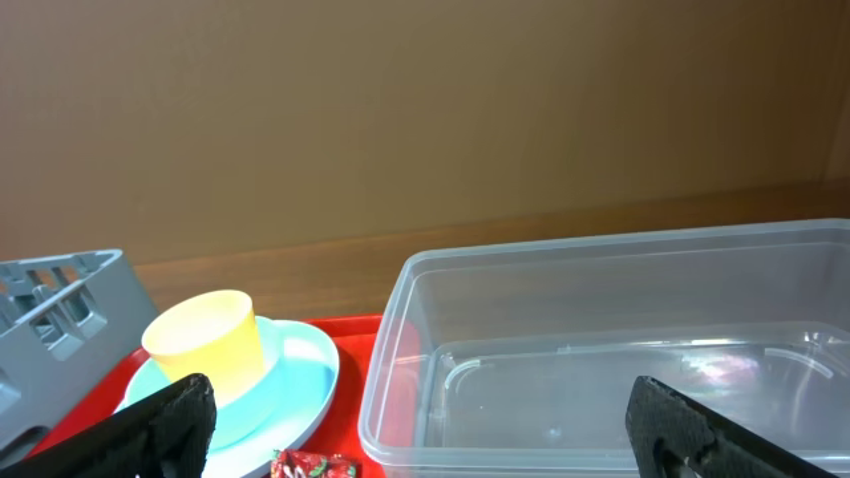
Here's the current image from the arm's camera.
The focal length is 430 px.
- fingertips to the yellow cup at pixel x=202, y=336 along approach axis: 182 mm
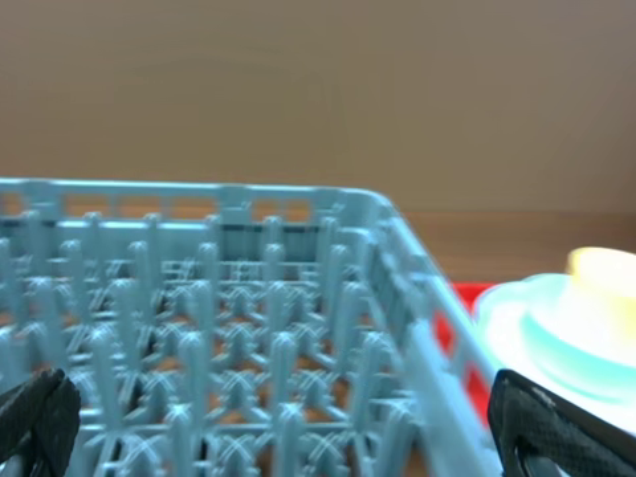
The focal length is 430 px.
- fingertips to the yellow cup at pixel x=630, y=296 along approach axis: 183 mm
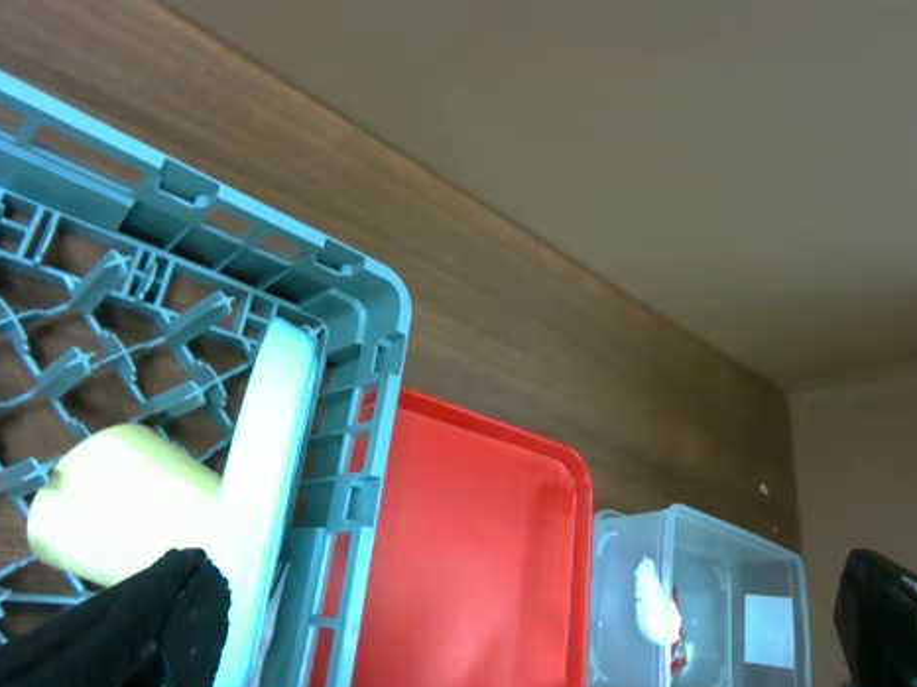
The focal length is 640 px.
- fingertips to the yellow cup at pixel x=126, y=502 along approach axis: 164 mm
